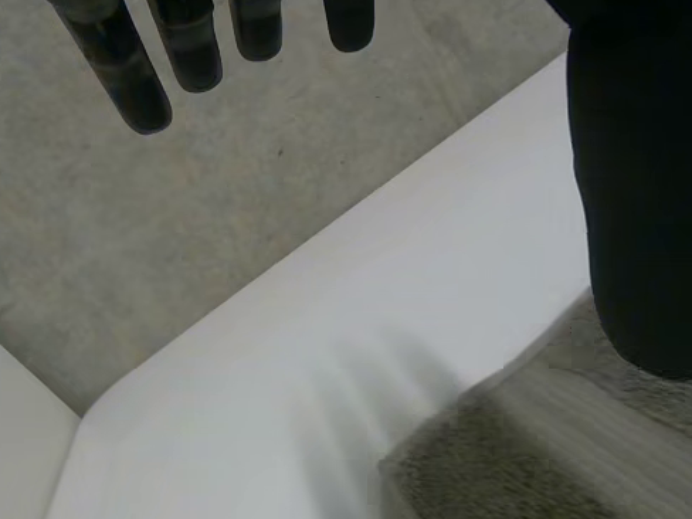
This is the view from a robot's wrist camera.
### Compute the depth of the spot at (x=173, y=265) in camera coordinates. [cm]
63.4 cm

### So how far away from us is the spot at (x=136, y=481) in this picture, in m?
0.435 m

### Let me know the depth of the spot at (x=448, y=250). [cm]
45.2 cm

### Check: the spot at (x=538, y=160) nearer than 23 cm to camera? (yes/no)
no

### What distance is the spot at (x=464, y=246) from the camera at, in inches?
17.4 in

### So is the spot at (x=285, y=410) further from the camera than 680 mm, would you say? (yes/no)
no

